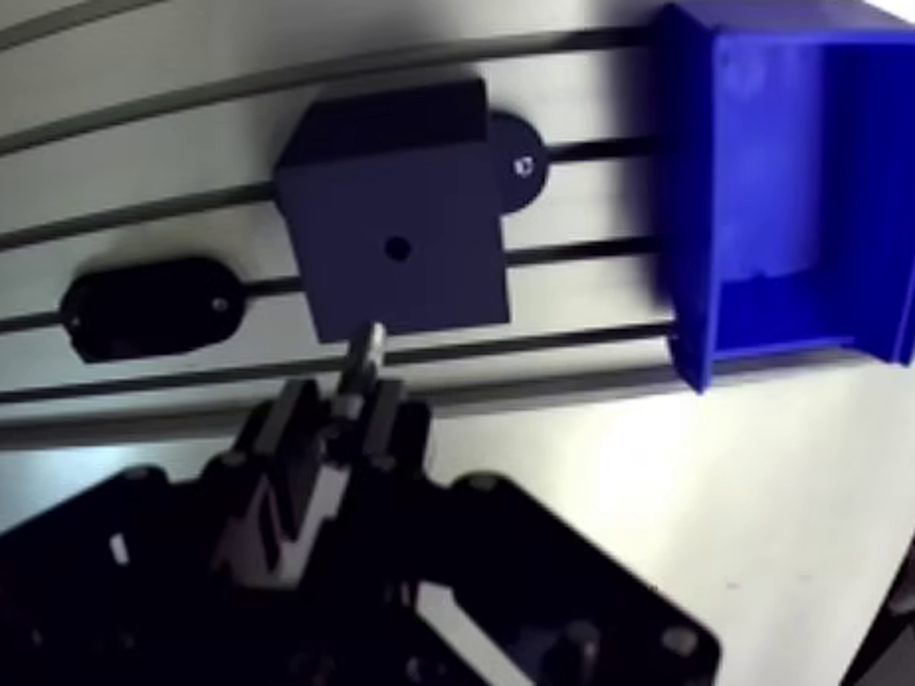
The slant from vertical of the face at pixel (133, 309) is 57 deg.
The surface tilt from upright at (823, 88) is 88 deg.
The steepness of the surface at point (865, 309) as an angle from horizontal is 83 deg.
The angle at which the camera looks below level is 55 deg.
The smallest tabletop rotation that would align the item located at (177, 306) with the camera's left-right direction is 5 deg.
